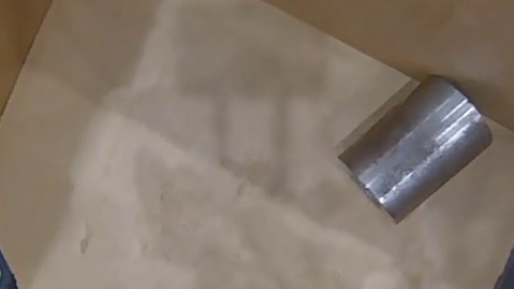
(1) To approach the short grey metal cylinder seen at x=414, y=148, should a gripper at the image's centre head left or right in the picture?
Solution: right
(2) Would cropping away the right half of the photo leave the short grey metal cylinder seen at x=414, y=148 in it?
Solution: no
